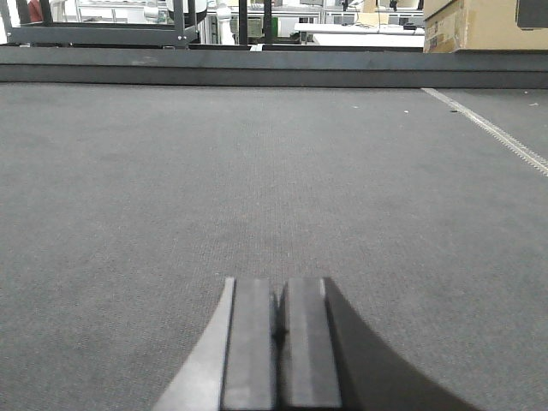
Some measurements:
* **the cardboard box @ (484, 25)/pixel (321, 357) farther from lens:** the cardboard box @ (484, 25)
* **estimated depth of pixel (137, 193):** 48 centimetres
